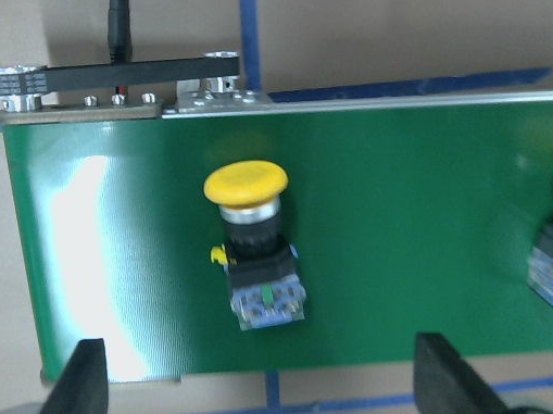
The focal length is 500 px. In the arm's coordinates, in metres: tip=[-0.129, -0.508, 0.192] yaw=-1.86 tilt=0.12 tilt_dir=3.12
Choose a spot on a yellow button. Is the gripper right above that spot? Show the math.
Yellow button: pixel (241, 185)
Spot straight below the gripper: (236, 237)
Offset right in the picture: about 0.003 m
Offset up in the picture: about 0.028 m
Picture right, in the arm's axes = (cos(yaw), sin(yaw)) = (cos(-1.86), sin(-1.86)) = (-0.285, -0.958)
Picture up, in the arm's axes = (-sin(yaw), cos(yaw)) = (0.958, -0.285)
Move = offset right * picture right + offset up * picture up = 0.003 * (-0.285, -0.958) + 0.028 * (0.958, -0.285) = (0.026, -0.011) m
Target = tip + move = (-0.129, -0.508) + (0.026, -0.011) = (-0.103, -0.519) m
Length of the move = sqrt(0.026^2 + (-0.011)^2) = 0.028 m
Lined up (within 0.02 m)? 0.028 >= 0.02, so no
